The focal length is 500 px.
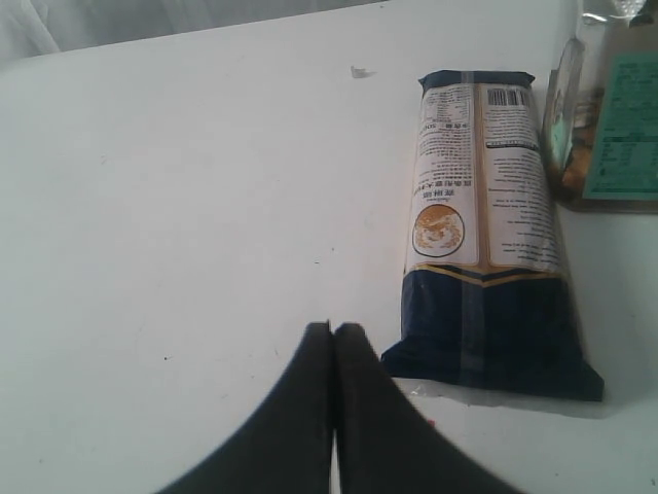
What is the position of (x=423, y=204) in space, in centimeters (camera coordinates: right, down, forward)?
(5.8, -1.2, 30.3)

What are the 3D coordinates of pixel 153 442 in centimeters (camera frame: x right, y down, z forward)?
(-8.4, 10.5, 24.8)

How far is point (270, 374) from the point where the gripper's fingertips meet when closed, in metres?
0.158

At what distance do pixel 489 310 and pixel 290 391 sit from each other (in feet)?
0.587

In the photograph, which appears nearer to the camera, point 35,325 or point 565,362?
point 565,362

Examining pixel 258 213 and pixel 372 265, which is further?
pixel 258 213

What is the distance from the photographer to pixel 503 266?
259 millimetres

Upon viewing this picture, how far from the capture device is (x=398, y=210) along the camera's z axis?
351 millimetres

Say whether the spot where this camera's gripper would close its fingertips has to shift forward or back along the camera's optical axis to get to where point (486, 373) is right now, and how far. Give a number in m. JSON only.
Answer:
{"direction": "forward", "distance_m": 0.112}

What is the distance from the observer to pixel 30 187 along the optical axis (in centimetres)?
44.8

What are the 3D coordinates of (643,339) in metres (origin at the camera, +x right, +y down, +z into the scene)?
(0.155, 0.056, 0.251)

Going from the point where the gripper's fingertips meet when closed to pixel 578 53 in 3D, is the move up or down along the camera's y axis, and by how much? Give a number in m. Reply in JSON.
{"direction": "up", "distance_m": 0.120}

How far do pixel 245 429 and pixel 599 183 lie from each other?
289mm

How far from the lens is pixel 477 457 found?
8.65 inches

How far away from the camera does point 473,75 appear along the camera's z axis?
0.403 m

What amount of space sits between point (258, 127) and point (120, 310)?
220 millimetres

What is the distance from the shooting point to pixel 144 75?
60.8cm

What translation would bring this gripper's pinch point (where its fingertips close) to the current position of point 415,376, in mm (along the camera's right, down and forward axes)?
(41, 41, 123)

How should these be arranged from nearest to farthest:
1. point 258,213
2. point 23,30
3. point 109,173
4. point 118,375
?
point 118,375 → point 258,213 → point 109,173 → point 23,30

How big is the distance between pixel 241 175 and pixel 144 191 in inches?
3.17

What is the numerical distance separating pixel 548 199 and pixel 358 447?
0.905 ft

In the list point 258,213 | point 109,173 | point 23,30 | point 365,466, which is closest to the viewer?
point 365,466

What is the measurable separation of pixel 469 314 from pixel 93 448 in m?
0.194

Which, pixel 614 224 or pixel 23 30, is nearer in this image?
pixel 614 224

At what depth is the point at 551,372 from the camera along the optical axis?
227mm

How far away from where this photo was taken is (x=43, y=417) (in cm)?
26.8

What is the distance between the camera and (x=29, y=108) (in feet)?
1.919
